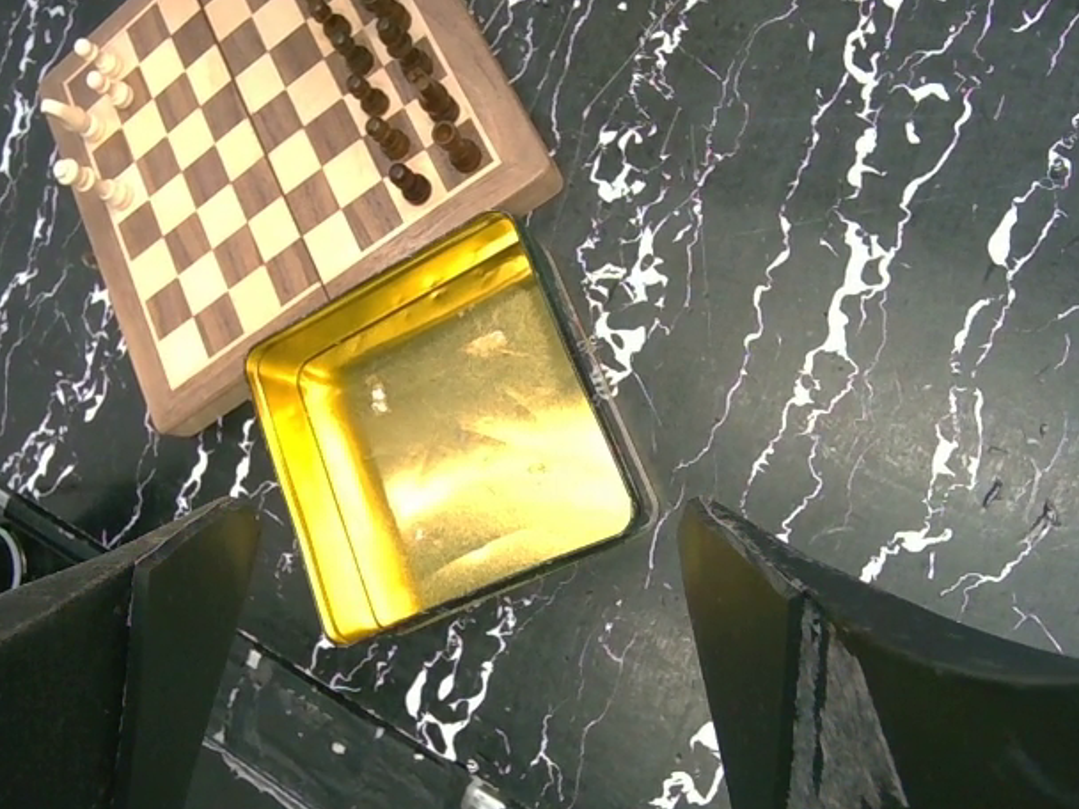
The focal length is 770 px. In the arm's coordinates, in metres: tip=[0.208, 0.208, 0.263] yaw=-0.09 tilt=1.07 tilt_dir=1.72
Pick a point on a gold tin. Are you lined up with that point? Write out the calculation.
Gold tin: at (446, 447)
Going straight down, the gripper lands at: (680, 527)
Gap right in the image ≈ -0.123 m
Gap up in the image ≈ 0.044 m
Image right, in the arm's axes = (cos(yaw), sin(yaw)) = (cos(-0.09), sin(-0.09)) = (0.996, -0.090)
Image up, in the arm's axes = (-sin(yaw), cos(yaw)) = (0.090, 0.996)
Move = gap right × image right + gap up × image up = -0.123 × (0.996, -0.090) + 0.044 × (0.090, 0.996) = (-0.119, 0.055) m
New position = tip + move = (0.208, 0.208) + (-0.119, 0.055) = (0.089, 0.263) m
Length of the move = √((-0.119)² + 0.055²) = 0.131 m
Lined up (within 0.02 m)? 0.131 ≥ 0.02, so no
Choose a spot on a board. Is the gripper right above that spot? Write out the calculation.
Board: at (267, 220)
Going straight down, the gripper lands at: (680, 527)
Gap right in the image ≈ -0.228 m
Gap up in the image ≈ 0.182 m
Image right, in the arm's axes = (cos(yaw), sin(yaw)) = (cos(-0.09), sin(-0.09)) = (0.996, -0.090)
Image up, in the arm's axes = (-sin(yaw), cos(yaw)) = (0.090, 0.996)
Move = gap right × image right + gap up × image up = -0.228 × (0.996, -0.090) + 0.182 × (0.090, 0.996) = (-0.211, 0.202) m
New position = tip + move = (0.208, 0.208) + (-0.211, 0.202) = (-0.003, 0.410) m
Length of the move = √((-0.211)² + 0.202²) = 0.292 m
Lined up (within 0.02 m)? 0.292 ≥ 0.02, so no
